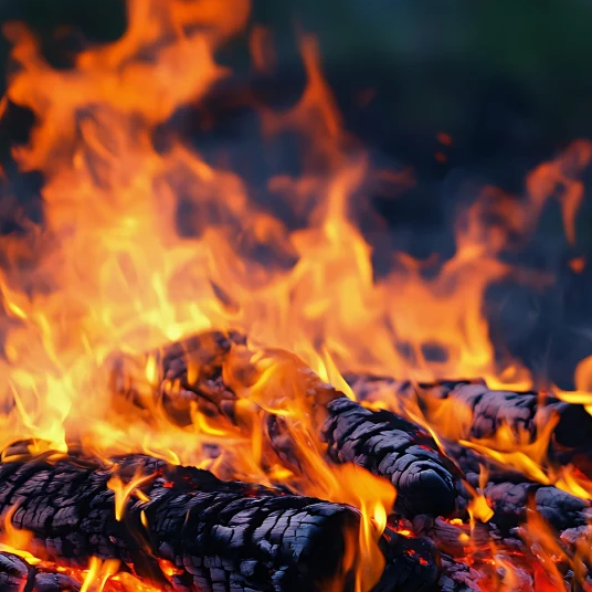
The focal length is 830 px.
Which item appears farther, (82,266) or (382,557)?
(82,266)

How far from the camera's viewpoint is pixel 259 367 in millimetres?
3513

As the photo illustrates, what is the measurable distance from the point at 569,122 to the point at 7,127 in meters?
3.03

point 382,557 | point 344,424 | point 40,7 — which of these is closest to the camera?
point 382,557

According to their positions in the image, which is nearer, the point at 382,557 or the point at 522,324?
the point at 382,557

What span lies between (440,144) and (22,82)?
2297 mm

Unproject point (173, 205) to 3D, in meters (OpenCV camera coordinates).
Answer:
(-0.69, -0.50, 4.68)

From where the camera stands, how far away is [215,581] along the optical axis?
243cm

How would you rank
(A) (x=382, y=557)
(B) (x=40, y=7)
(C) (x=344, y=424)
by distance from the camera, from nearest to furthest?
(A) (x=382, y=557), (C) (x=344, y=424), (B) (x=40, y=7)

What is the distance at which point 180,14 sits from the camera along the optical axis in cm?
447

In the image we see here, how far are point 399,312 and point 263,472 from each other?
173cm

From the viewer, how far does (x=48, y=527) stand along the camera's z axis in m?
2.81

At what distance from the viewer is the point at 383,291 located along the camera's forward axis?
4.82 metres

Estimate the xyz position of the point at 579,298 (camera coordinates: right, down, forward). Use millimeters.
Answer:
(1568, 20, 4755)

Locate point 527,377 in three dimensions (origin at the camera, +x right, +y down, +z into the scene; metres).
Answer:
(1.30, 0.46, 4.77)

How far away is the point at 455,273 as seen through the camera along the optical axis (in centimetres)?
485

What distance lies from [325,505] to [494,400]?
1326 mm

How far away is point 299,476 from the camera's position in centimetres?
328

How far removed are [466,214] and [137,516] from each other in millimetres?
2821

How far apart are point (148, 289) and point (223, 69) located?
50.0 inches

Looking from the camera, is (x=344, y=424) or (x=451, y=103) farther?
(x=451, y=103)

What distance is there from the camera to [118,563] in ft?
8.84

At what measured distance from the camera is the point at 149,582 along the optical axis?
8.79ft
